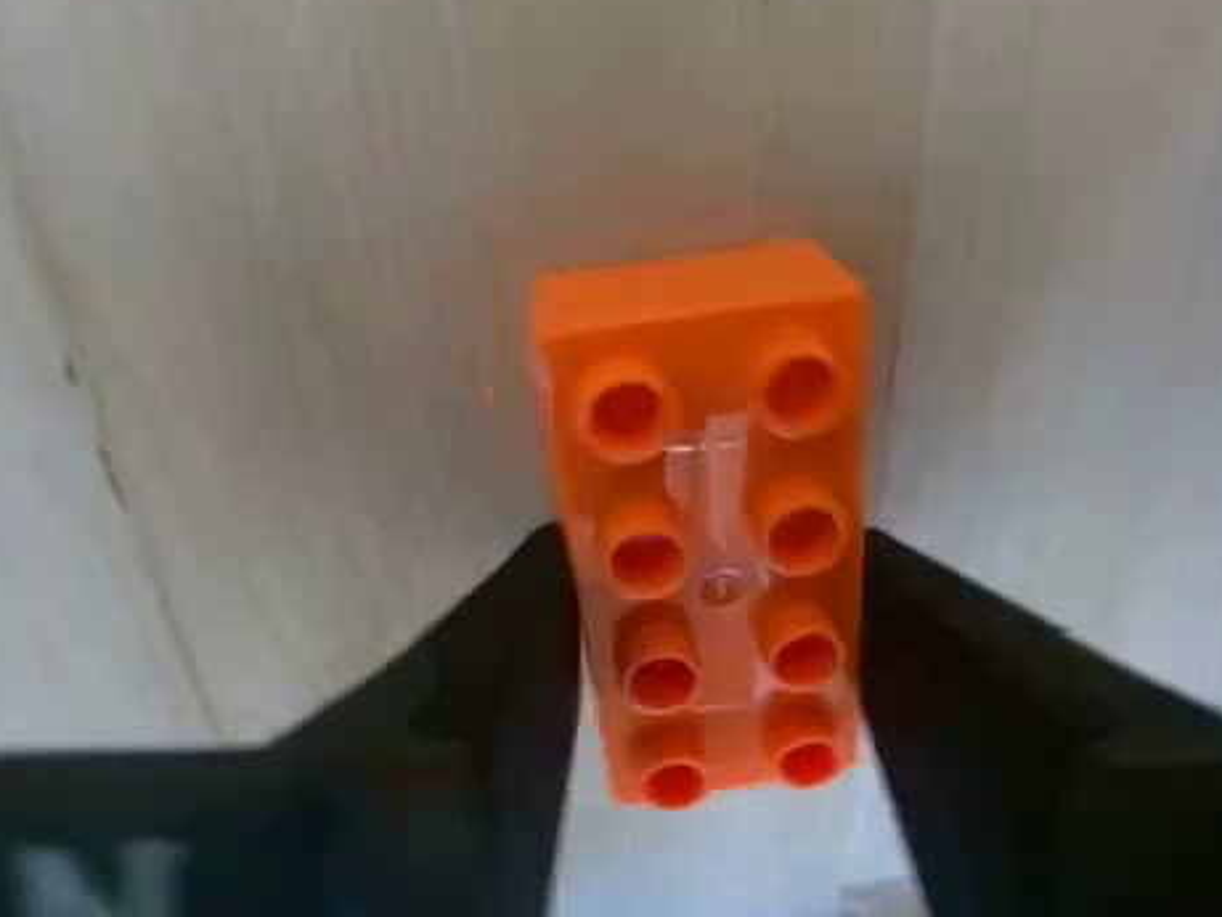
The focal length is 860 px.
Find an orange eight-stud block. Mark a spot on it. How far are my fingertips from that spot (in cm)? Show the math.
Where the fingertips would meet: at (701, 579), depth: about 10.9 cm
Orange eight-stud block: at (701, 348), depth: about 8.0 cm
Forward = object depth - fingertip depth = 8.0 - 10.9 = -2.9 cm
Right of the fingertips: about -0.3 cm
Down from the fingertips: about -2.6 cm
Straight-line distance = sqrt(forward^2 + right^2 + down^2) = sqrt((-2.9)^2 + (-0.3)^2 + (-2.6)^2) = 3.9 cm
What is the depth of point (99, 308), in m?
0.093
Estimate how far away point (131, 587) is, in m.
0.108
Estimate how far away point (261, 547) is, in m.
0.108
